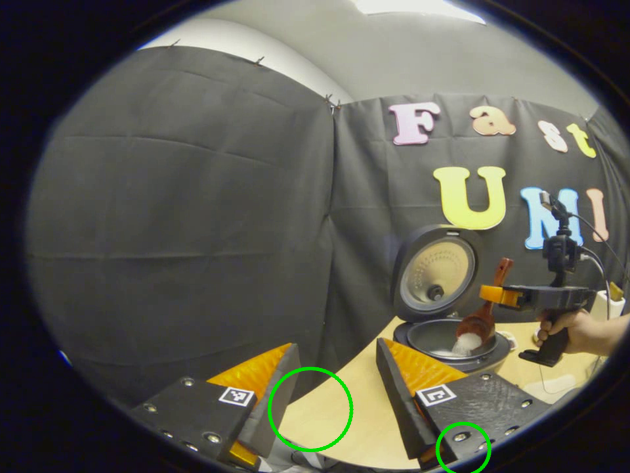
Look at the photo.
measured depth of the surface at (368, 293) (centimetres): 97.2
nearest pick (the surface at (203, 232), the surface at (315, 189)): surface at (203, 232)
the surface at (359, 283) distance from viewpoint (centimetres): 100.0
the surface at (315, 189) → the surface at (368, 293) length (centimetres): 64.5
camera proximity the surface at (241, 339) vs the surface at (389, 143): surface at (241, 339)
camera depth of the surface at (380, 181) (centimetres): 100.4
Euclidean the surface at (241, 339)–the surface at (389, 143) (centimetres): 128.6
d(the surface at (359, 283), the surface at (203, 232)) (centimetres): 75.1
